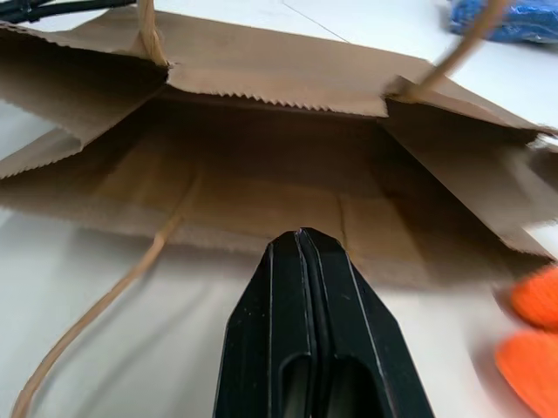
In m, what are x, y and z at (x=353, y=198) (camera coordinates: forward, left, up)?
(0.167, -0.038, 0.004)

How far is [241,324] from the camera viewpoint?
0.201 ft

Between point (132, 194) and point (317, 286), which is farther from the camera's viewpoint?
point (132, 194)

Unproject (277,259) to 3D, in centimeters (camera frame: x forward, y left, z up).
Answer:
(7.3, 0.0, -1.1)

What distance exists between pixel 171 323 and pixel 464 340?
0.361ft

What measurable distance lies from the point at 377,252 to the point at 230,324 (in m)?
0.10

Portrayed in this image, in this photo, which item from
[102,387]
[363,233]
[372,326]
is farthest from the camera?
[363,233]

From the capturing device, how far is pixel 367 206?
0.537 feet

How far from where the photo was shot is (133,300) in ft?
0.41

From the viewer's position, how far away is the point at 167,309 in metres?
0.12

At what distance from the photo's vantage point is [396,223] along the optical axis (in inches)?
6.13

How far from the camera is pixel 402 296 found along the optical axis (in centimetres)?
13.7

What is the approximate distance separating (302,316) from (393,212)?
11.4 cm

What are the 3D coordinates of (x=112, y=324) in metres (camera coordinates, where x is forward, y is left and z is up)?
(0.120, 0.057, -0.041)

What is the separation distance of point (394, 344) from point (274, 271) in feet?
0.08

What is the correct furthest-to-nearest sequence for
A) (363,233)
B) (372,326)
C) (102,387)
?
(363,233) > (102,387) > (372,326)

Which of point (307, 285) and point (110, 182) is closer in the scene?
point (307, 285)

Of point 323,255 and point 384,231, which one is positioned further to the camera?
point 384,231

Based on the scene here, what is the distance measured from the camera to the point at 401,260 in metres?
0.14

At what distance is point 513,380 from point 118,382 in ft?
0.43

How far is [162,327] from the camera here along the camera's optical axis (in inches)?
4.76

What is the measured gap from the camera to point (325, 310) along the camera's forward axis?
62 mm
